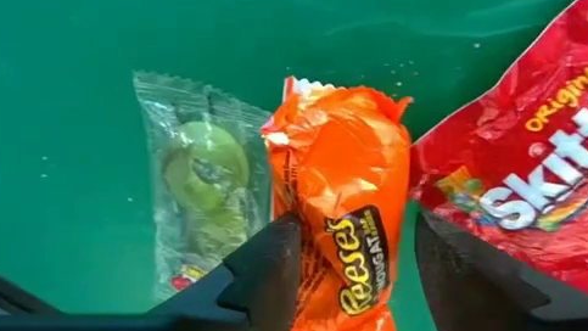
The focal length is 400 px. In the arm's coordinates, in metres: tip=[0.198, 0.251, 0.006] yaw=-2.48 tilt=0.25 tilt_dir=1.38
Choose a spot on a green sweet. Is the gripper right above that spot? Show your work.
Green sweet: pixel (197, 181)
Going straight down, the gripper lands at: (368, 234)
Error right in the image ≈ -0.050 m
Error up in the image ≈ 0.011 m
Image right, in the arm's axes = (cos(yaw), sin(yaw)) = (cos(-2.48), sin(-2.48)) = (-0.789, -0.614)
Image up, in the arm's axes = (-sin(yaw), cos(yaw)) = (0.614, -0.789)
Move = error right × image right + error up × image up = -0.050 × (-0.789, -0.614) + 0.011 × (0.614, -0.789) = (0.046, 0.022) m
Target = tip + move = (0.198, 0.251) + (0.046, 0.022) = (0.244, 0.273) m
Distance to move = √(0.046² + 0.022²) = 0.051 m
Lined up (within 0.02 m)? 0.051 ≥ 0.02, so no
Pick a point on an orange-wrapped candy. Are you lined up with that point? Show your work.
Orange-wrapped candy: pixel (345, 194)
Going straight down, the gripper lands at: (368, 234)
Error right in the image ≈ -0.005 m
Error up in the image ≈ 0.021 m
Image right, in the arm's axes = (cos(yaw), sin(yaw)) = (cos(-2.48), sin(-2.48)) = (-0.789, -0.614)
Image up, in the arm's axes = (-sin(yaw), cos(yaw)) = (0.614, -0.789)
Move = error right × image right + error up × image up = -0.005 × (-0.789, -0.614) + 0.021 × (0.614, -0.789) = (0.017, -0.013) m
Target = tip + move = (0.198, 0.251) + (0.017, -0.013) = (0.215, 0.238) m
Distance to move = √(0.017² + (-0.013)²) = 0.021 m
Lined up (within 0.02 m)? 0.021 ≥ 0.02, so no
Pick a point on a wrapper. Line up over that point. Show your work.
Wrapper: pixel (297, 213)
Going straight down, the gripper lands at: (368, 234)
Error right in the image ≈ -0.017 m
Error up in the image ≈ 0.012 m
Image right, in the arm's axes = (cos(yaw), sin(yaw)) = (cos(-2.48), sin(-2.48)) = (-0.789, -0.614)
Image up, in the arm's axes = (-sin(yaw), cos(yaw)) = (0.614, -0.789)
Move = error right × image right + error up × image up = -0.017 × (-0.789, -0.614) + 0.012 × (0.614, -0.789) = (0.021, 0.001) m
Target = tip + move = (0.198, 0.251) + (0.021, 0.001) = (0.219, 0.252) m
Distance to move = √(0.021² + 0.001²) = 0.021 m
Lined up to begin with (within 0.02 m)? 0.021 ≥ 0.02, so no
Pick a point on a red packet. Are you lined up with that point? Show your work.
Red packet: pixel (576, 133)
Going straight down, the gripper lands at: (368, 234)
Error right in the image ≈ 0.044 m
Error up in the image ≈ 0.034 m
Image right, in the arm's axes = (cos(yaw), sin(yaw)) = (cos(-2.48), sin(-2.48)) = (-0.789, -0.614)
Image up, in the arm's axes = (-sin(yaw), cos(yaw)) = (0.614, -0.789)
Move = error right × image right + error up × image up = 0.044 × (-0.789, -0.614) + 0.034 × (0.614, -0.789) = (-0.014, -0.054) m
Target = tip + move = (0.198, 0.251) + (-0.014, -0.054) = (0.184, 0.197) m
Distance to move = √((-0.014)² + (-0.054)²) = 0.056 m
Lined up (within 0.02 m)? 0.056 ≥ 0.02, so no
